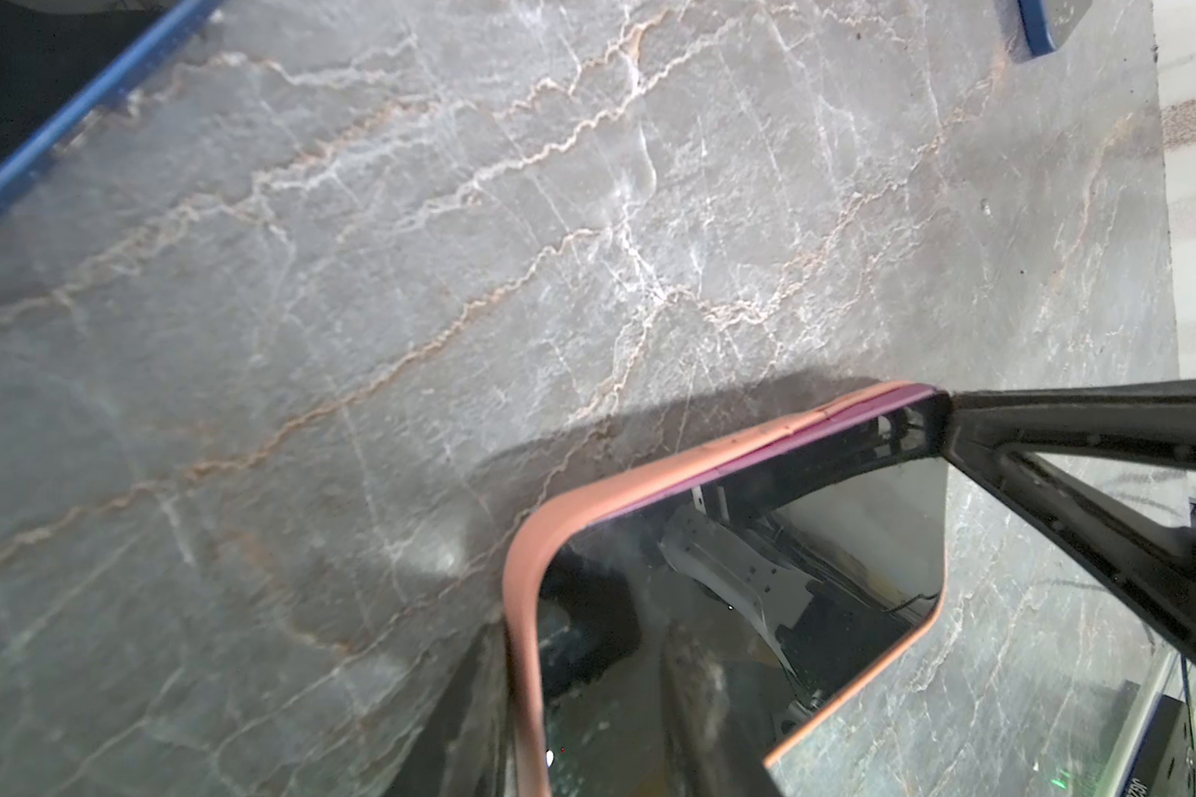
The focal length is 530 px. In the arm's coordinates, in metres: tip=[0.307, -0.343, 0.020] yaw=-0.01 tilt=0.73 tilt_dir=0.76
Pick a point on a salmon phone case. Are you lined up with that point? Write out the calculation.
Salmon phone case: at (523, 595)
Where the gripper would land, going straight down: (570, 640)
Error right in the image ≈ -0.010 m
Error up in the image ≈ 0.010 m
Image right, in the arm's axes = (cos(yaw), sin(yaw)) = (cos(-0.01), sin(-0.01)) = (1.000, -0.010)
Image up, in the arm's axes = (-sin(yaw), cos(yaw)) = (0.010, 1.000)
Move = error right × image right + error up × image up = -0.010 × (1.000, -0.010) + 0.010 × (0.010, 1.000) = (-0.010, 0.010) m
New position = tip + move = (0.307, -0.343) + (-0.010, 0.010) = (0.297, -0.333) m
Distance to move = √((-0.010)² + 0.010²) = 0.014 m
Lined up (within 0.02 m)? 0.014 < 0.02, so yes
